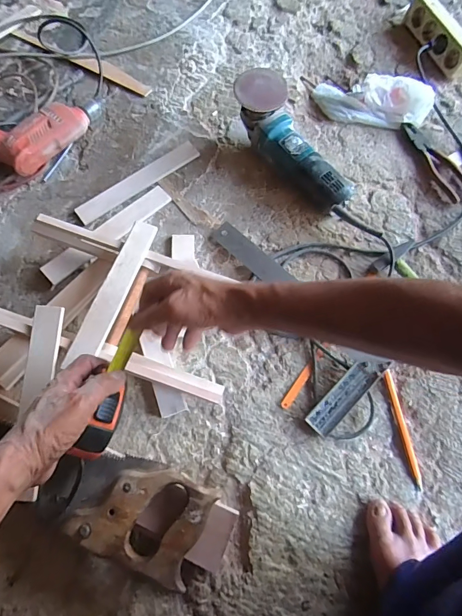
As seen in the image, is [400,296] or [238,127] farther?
[238,127]

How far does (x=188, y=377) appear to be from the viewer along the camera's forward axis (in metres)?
0.539

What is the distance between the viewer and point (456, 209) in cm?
68.6

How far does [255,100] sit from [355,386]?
486 millimetres

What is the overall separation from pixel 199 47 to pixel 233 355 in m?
0.676

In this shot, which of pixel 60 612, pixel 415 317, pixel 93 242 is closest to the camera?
pixel 415 317

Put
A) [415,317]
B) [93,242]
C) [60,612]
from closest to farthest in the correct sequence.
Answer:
[415,317], [60,612], [93,242]

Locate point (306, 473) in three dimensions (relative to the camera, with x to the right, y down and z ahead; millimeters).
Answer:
(107, 234, 526)

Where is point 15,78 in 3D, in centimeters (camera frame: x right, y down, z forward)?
(-44.8, -47.6, 77.0)

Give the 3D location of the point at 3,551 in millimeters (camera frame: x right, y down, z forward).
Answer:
(-295, 315, 480)

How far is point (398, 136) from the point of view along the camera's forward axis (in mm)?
736

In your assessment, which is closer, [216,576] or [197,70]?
[216,576]

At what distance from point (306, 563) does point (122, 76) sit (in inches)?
35.08

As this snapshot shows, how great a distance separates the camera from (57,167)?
70.2 centimetres

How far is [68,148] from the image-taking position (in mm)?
713

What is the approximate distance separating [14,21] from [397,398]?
108.9cm

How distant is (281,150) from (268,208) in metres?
0.099

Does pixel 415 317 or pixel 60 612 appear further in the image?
pixel 60 612

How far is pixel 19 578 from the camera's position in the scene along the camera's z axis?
0.474 m

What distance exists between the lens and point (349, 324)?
310mm

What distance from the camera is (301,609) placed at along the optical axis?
0.467 m

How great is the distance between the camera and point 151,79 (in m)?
0.764

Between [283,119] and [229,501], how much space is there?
0.620 meters
